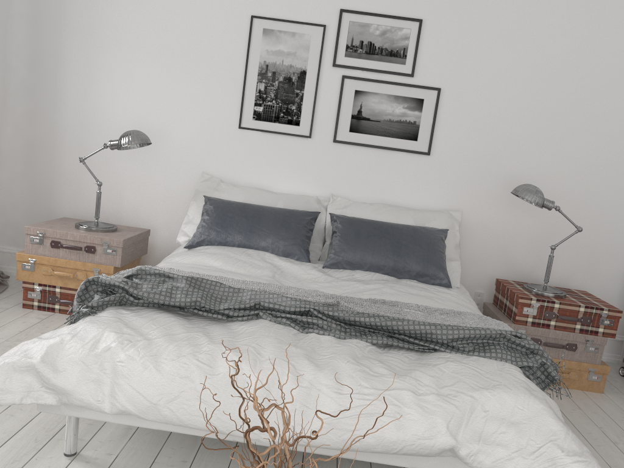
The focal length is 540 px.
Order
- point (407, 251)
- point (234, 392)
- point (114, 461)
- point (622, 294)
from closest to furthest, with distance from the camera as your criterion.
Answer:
point (234, 392)
point (114, 461)
point (407, 251)
point (622, 294)

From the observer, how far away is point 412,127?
3.96 m

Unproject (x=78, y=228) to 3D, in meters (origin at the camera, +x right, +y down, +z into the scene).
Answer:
(-1.55, -0.04, 3.59)

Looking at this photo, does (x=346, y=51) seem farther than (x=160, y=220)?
No

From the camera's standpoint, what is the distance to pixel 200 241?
3.46 m

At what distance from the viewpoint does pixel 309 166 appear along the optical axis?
4.05 meters

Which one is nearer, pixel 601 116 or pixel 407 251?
pixel 407 251

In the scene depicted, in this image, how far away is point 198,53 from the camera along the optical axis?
3969mm

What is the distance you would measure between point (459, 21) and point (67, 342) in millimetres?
3318

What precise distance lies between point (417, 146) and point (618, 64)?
1.52 m

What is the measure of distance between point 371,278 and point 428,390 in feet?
4.90

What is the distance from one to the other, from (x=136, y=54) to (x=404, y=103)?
201cm

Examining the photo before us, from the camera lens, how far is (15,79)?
4057 mm

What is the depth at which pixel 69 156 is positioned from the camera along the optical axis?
4.12 meters

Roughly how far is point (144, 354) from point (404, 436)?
37.0 inches

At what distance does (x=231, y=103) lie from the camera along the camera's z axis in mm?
4006

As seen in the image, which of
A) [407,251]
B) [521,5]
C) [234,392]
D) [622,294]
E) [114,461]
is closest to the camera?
[234,392]

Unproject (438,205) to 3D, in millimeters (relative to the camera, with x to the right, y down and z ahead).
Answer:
(946, -216, 4041)

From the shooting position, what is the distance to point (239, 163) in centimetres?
407

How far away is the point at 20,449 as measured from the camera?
6.77 ft

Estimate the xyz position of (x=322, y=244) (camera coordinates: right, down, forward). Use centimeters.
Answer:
(7, 7, 377)

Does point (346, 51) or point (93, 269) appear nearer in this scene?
point (93, 269)

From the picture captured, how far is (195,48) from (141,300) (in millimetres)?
2369
